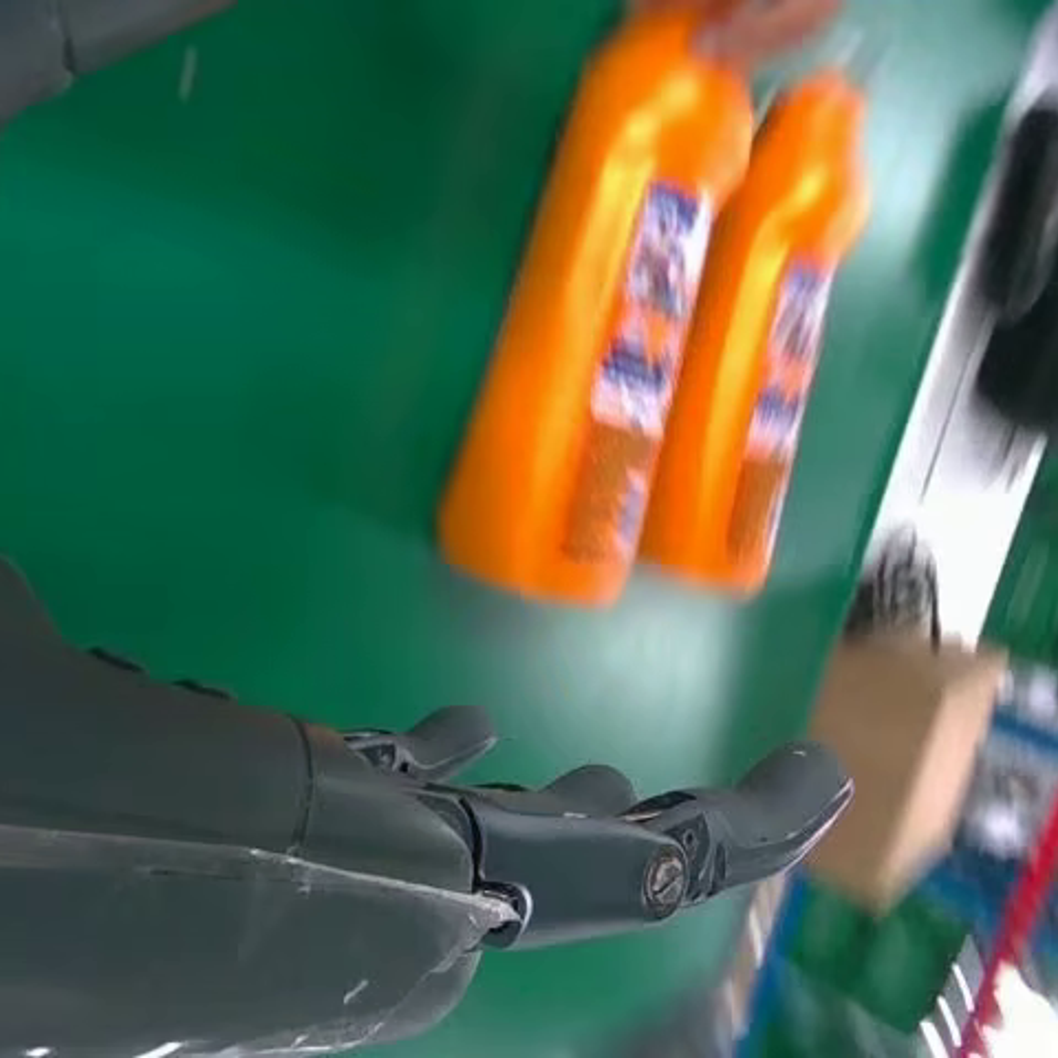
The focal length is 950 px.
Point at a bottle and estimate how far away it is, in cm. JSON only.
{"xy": [547, 494], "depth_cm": 40.3}
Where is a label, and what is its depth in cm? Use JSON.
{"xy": [631, 395], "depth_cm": 40.5}
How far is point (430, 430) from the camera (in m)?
0.417
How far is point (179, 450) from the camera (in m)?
0.330
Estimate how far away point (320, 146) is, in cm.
33.4
